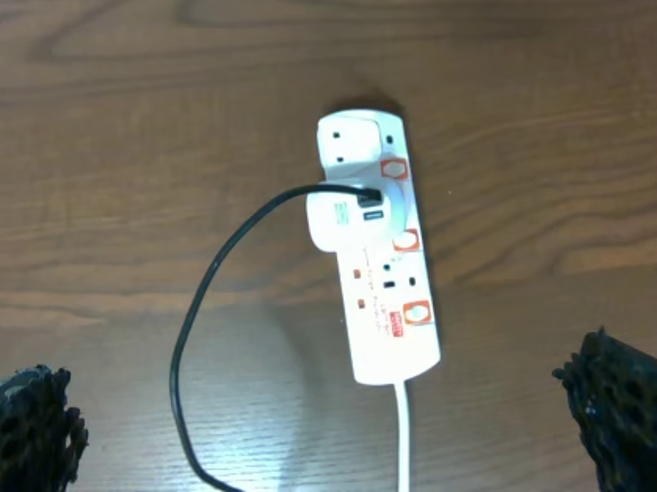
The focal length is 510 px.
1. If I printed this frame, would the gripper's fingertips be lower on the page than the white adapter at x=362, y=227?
Yes
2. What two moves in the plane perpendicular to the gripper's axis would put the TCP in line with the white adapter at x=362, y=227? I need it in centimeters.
Right by 4.3 cm, down by 8.8 cm
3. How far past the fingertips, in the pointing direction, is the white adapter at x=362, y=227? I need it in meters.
~0.244 m
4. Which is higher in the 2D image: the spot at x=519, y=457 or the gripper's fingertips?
The gripper's fingertips
